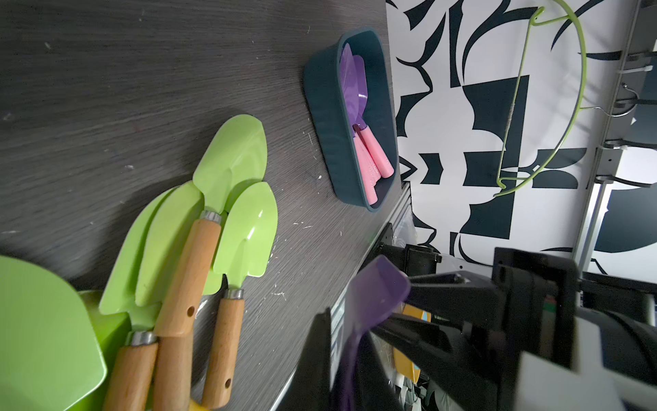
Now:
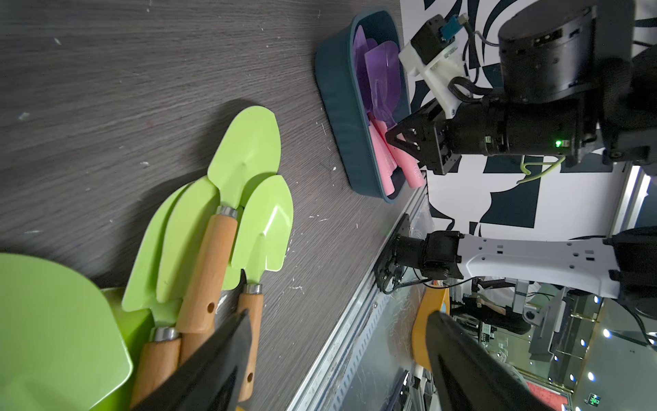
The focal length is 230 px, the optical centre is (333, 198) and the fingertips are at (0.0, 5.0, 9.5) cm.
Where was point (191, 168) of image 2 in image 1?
[176, 173]
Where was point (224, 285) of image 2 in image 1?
[205, 289]
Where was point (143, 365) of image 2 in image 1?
[118, 369]
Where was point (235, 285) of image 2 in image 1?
[216, 289]
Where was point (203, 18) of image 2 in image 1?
[194, 29]
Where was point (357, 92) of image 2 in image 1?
[343, 105]
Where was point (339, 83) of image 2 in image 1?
[326, 95]
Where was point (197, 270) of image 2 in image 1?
[178, 274]
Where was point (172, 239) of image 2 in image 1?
[154, 243]
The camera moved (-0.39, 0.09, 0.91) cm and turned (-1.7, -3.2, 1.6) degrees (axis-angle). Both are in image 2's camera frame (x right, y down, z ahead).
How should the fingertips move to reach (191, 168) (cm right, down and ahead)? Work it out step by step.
Same point in image 1: (176, 173)
Lens distortion: small
Corrected for the turn = (176, 173) rotated by (1.7, 3.2, -1.6) degrees = (193, 171)
Parallax in y = 171 - 168 = 3 px, too small to triangulate
Estimated depth ≈ 18.2 cm
Right of the camera ≈ -11.4 cm
Down from the camera ≈ -2.2 cm
Offset = (right, down, depth) - fingertips = (-11.4, -2.2, 18.2) - (0.0, 5.0, 9.5) = (-11.4, -7.2, 8.7) cm
Between the fingers? no
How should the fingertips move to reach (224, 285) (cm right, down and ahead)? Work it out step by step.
Same point in image 1: (205, 289)
Lens distortion: small
Corrected for the turn = (205, 289) rotated by (1.7, 3.2, -1.6) degrees = (225, 282)
Parallax in y = 282 - 285 = -3 px, too small to triangulate
Estimated depth ≈ 20.0 cm
Right of the camera ≈ -9.6 cm
Down from the camera ≈ 7.1 cm
Offset = (right, down, depth) - fingertips = (-9.6, 7.1, 20.0) - (0.0, 5.0, 9.5) = (-9.6, 2.1, 10.5) cm
Between the fingers? no
